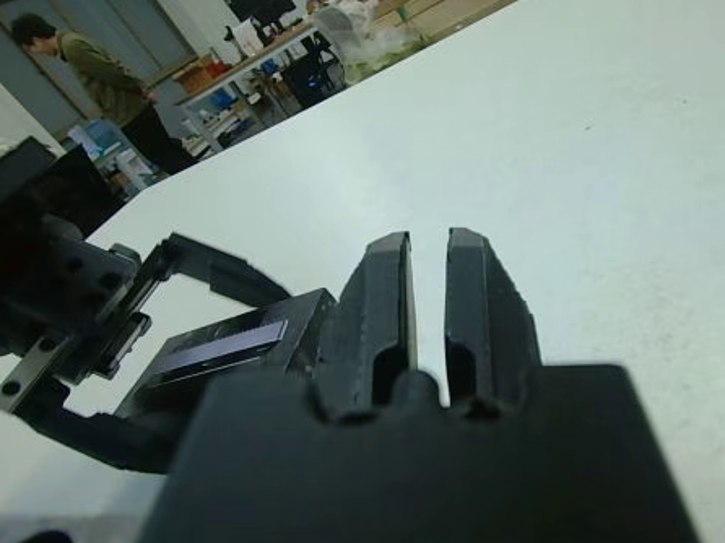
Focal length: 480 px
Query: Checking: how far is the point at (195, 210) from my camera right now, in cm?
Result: 63
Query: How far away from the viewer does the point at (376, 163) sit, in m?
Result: 0.40
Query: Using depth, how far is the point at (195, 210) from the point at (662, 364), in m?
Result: 0.58
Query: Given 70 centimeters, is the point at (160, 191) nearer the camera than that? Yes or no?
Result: No
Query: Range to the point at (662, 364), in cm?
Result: 13
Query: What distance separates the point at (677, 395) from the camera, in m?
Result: 0.12
